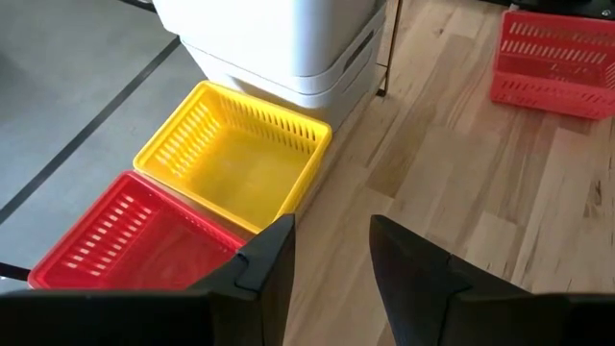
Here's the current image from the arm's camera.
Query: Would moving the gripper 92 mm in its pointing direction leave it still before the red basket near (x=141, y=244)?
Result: yes
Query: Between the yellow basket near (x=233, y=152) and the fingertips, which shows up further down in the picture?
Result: the fingertips
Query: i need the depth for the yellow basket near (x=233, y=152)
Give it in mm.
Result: 400
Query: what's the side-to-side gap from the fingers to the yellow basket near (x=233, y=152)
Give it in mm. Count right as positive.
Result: -109
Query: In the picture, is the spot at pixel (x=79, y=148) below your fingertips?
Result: no
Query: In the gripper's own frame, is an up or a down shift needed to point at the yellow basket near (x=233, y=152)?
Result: down
